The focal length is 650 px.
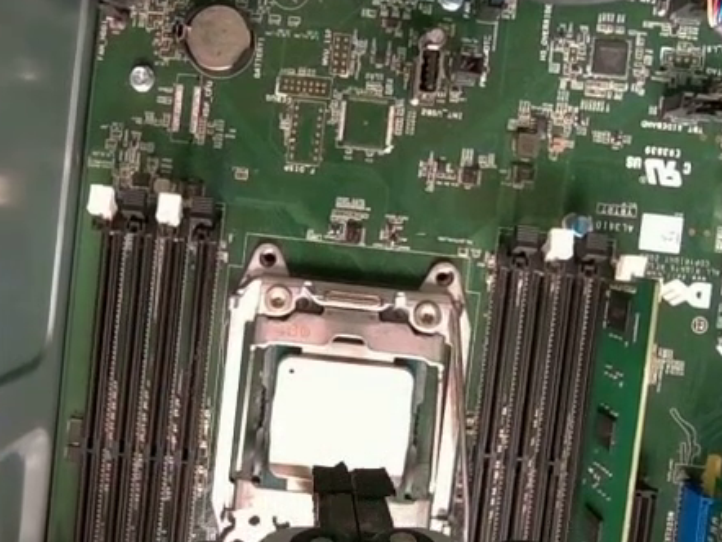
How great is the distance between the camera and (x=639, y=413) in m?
0.179

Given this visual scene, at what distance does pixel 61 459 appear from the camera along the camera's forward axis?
20.4 centimetres

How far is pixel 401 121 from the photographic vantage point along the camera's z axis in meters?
0.204

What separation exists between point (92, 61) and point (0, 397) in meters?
0.106

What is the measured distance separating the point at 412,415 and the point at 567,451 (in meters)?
0.050

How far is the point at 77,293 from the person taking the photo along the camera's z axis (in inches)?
7.86

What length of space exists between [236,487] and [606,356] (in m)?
0.121

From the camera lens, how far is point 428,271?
20.7 centimetres

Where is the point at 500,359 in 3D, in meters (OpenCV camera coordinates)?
(0.043, 0.028, 0.208)

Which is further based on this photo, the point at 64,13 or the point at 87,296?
the point at 87,296

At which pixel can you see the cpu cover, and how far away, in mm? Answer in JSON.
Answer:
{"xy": [343, 328], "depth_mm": 200}

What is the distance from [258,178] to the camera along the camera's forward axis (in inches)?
7.97

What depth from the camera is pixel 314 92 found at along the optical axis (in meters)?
0.201

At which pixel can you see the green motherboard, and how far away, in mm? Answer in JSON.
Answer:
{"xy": [474, 134], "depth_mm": 205}

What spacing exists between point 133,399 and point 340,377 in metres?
0.067

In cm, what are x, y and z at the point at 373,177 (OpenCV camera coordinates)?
(0.4, -3.0, 20.4)

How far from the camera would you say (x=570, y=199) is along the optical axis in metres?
0.208

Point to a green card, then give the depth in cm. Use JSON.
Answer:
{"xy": [615, 412], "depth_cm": 19.2}

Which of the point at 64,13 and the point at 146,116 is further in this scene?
the point at 146,116

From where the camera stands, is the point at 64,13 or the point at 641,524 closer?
the point at 64,13
